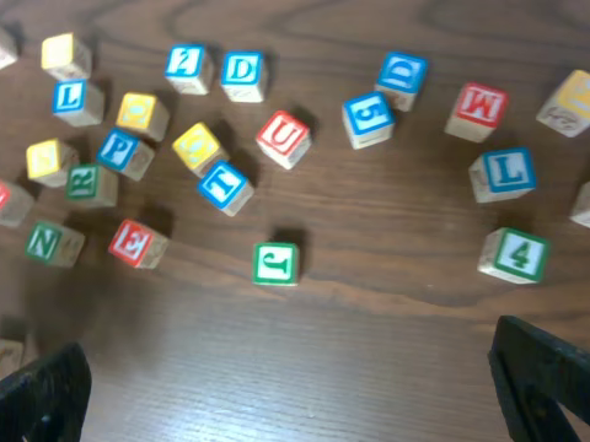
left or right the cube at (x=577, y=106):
Right
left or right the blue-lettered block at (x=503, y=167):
Right
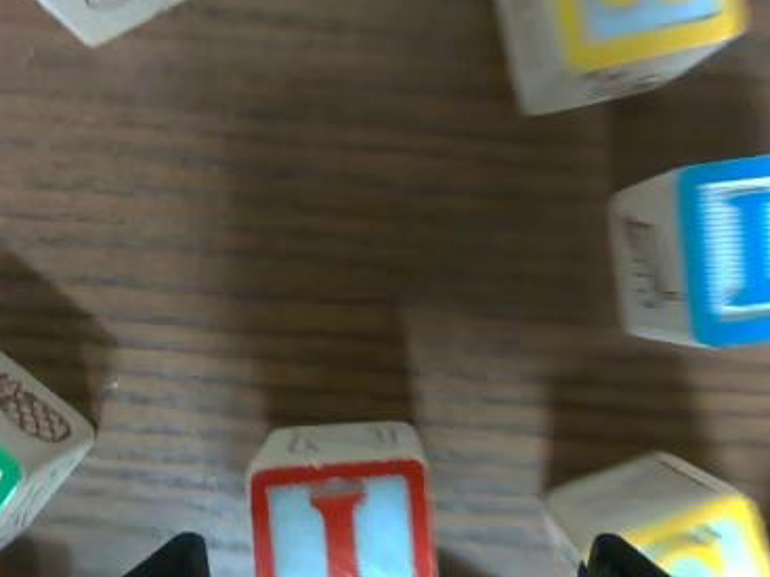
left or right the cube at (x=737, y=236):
Right
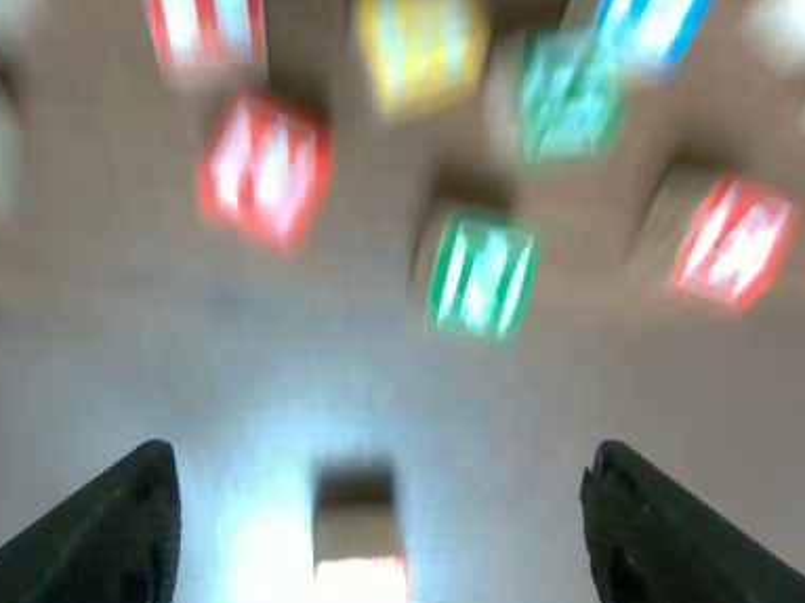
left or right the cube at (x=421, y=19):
Right
